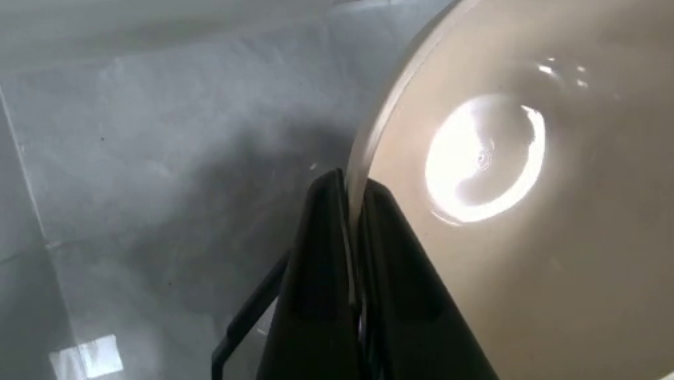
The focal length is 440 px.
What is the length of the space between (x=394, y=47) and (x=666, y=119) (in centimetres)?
50.4

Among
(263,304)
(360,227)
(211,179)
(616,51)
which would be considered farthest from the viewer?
(211,179)

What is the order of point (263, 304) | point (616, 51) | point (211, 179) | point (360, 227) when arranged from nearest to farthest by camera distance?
1. point (360, 227)
2. point (616, 51)
3. point (263, 304)
4. point (211, 179)

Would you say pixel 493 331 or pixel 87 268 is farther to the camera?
pixel 87 268

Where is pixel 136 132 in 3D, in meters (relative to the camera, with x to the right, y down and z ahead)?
(-0.275, -0.078, 0.584)

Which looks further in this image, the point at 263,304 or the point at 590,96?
the point at 263,304

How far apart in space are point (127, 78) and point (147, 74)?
27mm

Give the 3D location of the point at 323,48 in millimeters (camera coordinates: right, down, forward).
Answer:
(-21, -194, 607)

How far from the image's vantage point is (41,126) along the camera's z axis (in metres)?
0.556

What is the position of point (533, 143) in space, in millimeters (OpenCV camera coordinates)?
(74, -17, 169)

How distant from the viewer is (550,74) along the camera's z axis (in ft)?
0.519

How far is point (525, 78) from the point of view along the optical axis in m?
0.159

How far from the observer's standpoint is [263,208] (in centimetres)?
63.7

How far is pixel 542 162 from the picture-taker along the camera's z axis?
0.170m

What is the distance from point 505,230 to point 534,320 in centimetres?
3.5

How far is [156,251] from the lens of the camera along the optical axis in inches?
24.48

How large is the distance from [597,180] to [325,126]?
1.593 feet

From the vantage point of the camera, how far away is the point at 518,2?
5.15 inches

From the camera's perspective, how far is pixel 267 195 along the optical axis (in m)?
0.635

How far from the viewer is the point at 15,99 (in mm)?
537

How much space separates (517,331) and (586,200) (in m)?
0.057

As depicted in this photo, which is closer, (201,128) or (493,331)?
(493,331)

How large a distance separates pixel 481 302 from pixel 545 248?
0.034 metres
